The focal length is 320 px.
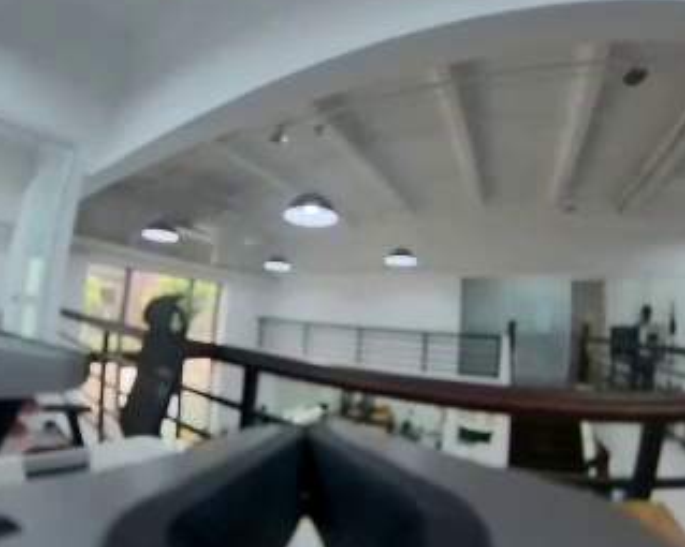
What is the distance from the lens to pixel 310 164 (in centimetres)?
500.3

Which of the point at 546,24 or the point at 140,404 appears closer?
the point at 546,24

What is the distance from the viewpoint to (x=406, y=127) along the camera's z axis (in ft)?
13.706

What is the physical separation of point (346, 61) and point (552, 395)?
132.6 centimetres

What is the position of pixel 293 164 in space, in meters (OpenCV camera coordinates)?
(-0.782, -1.785, 5.002)

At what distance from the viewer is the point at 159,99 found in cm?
177.8

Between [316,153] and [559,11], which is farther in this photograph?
[316,153]

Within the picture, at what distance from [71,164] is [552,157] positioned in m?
5.956

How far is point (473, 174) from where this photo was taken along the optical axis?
5.098 metres

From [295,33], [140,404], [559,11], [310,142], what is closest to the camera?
[559,11]

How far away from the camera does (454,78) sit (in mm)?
3050

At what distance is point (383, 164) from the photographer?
5149 millimetres

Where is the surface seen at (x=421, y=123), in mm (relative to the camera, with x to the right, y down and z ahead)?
(1098, -2010, 4075)

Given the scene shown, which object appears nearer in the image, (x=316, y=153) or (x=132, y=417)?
(x=132, y=417)

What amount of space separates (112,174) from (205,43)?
1288 mm

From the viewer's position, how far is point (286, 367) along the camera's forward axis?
3.600 feet

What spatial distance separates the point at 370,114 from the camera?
3.959m

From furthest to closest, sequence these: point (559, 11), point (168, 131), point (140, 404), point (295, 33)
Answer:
point (168, 131) > point (295, 33) > point (140, 404) > point (559, 11)

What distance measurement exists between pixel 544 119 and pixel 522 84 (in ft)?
2.475

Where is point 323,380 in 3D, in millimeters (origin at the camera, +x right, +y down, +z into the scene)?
(-59, 351, 1021)

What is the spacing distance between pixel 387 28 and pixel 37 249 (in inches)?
118.42

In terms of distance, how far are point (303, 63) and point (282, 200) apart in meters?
5.160

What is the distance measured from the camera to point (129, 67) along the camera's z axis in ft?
7.442
